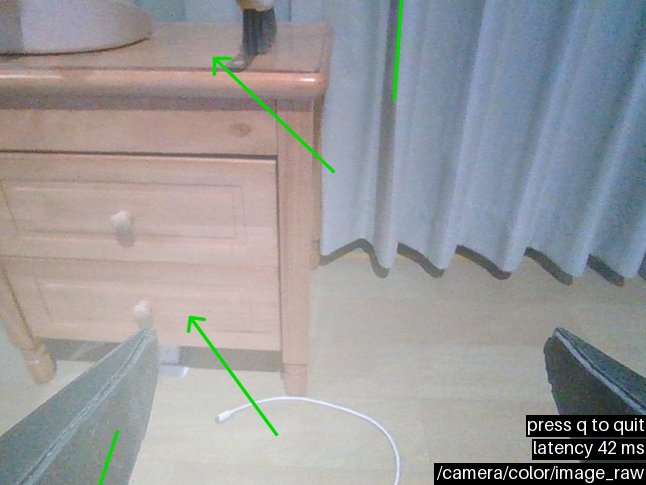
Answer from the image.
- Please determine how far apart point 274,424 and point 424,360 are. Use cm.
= 29.4
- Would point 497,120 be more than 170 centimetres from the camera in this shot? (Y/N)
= N
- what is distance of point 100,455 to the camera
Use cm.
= 7.8
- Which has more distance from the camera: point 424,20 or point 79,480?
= point 424,20
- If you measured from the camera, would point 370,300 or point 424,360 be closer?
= point 424,360
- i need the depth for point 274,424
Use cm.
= 71.9
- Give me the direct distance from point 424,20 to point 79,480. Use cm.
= 83.2
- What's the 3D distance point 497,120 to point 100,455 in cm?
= 91.9
